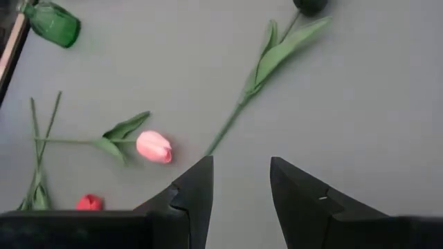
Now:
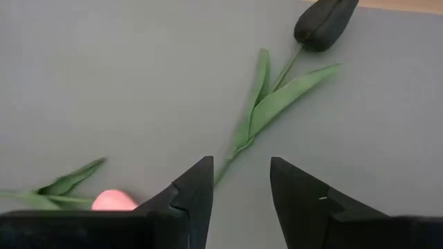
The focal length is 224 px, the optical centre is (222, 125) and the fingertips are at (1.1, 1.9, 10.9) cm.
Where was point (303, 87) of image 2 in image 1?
[299, 39]
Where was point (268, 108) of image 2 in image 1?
[271, 57]
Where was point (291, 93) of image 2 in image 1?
[288, 44]
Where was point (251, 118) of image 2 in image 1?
[258, 68]
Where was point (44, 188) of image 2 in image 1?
[107, 133]
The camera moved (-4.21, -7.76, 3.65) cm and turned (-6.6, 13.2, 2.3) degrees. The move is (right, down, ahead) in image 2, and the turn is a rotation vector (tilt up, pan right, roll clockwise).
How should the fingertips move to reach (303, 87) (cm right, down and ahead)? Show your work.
Match in image 1: (299, 39)
Lens distortion: small
Without the rotation = (299, 39) rotated by (6.6, -13.2, -2.3) degrees = (243, 11)
Disparity in y = 11 - 87 = -76 px
Pixels from centre = 11 - 125 = -114 px
Depth = (focal length · move down - pixels from centre · move ahead) / disparity = (224 · (-7.76) - (-114) · 3.65) / (-76) = (-1738.24 - (-416.1)) / (-76) = -1322.14 / (-76) = 17.4 cm
Right of the camera = (x - centre x) · depth / focal length = (303 - 222) · 17.4 / 224 = 6.3 cm
Down from the camera = (y - centre y) · depth / focal length = (87 - 125) · 17.4 / 224 = -3.0 cm
From the fingertips = (right, down, depth) - fingertips = (6.3, -3.0, 17.4) - (1.1, 1.9, 10.9) = (5.2, -4.9, 6.5) cm
Between the fingers? no
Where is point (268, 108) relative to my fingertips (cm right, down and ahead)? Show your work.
Match in image 1: (271, 57)
Lens distortion: small
Without the rotation = (271, 57) rotated by (6.6, -13.2, -2.3) degrees = (216, 29)
Disparity in y = 29 - 108 = -79 px
Pixels from centre = 29 - 125 = -96 px
Depth = (focal length · move down - pixels from centre · move ahead) / disparity = (224 · (-7.76) - (-96) · 3.65) / (-79) = (-1738.24 - (-350.4)) / (-79) = -1387.84 / (-79) = 17.6 cm
Right of the camera = (x - centre x) · depth / focal length = (268 - 222) · 17.6 / 224 = 3.6 cm
Down from the camera = (y - centre y) · depth / focal length = (108 - 125) · 17.6 / 224 = -1.3 cm
From the fingertips = (right, down, depth) - fingertips = (3.6, -1.3, 17.6) - (1.1, 1.9, 10.9) = (2.5, -3.2, 6.7) cm
Between the fingers? no
